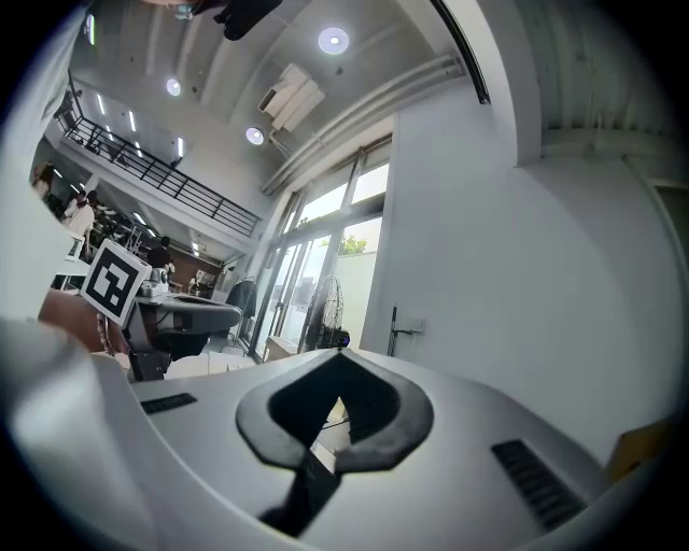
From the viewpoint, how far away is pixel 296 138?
4017mm

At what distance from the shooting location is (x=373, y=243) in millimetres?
1946

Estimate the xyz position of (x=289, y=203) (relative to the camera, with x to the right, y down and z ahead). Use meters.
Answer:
(-1.726, -2.204, 5.085)

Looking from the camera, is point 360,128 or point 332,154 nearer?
point 360,128

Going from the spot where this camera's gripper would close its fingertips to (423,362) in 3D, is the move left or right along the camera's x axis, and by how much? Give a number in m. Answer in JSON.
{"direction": "right", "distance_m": 0.482}

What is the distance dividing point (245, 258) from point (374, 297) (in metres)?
5.218

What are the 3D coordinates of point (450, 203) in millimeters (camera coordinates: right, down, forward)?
(815, -489, 1024)

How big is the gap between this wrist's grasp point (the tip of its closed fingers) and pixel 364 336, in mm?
1111

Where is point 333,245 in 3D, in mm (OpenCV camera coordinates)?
(-115, -363, 2445)

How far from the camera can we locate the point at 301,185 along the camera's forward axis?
16.021 feet

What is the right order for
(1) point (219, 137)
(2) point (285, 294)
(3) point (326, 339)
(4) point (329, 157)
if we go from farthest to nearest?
1. (1) point (219, 137)
2. (4) point (329, 157)
3. (2) point (285, 294)
4. (3) point (326, 339)

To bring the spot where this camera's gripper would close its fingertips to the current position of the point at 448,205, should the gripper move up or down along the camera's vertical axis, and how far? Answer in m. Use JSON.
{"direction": "up", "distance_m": 0.534}

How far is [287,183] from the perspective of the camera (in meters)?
5.052

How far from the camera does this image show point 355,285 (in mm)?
1864

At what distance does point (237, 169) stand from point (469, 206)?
7.005 m

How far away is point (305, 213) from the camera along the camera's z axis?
392.0cm

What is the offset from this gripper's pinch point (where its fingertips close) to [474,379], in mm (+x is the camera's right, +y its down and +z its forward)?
(681, 502, 483)

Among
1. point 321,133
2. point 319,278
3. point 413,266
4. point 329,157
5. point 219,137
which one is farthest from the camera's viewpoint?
point 219,137

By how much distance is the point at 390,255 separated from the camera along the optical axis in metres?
1.242

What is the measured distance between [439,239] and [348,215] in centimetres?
161.5

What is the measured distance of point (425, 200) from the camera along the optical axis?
3.888 ft

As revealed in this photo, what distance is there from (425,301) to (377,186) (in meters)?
2.097

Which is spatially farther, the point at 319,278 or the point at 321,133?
the point at 321,133

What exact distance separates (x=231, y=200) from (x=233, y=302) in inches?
154.34

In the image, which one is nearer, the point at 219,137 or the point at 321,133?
the point at 321,133

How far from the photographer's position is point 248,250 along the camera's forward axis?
17.443ft

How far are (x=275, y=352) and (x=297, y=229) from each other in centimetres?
262.2
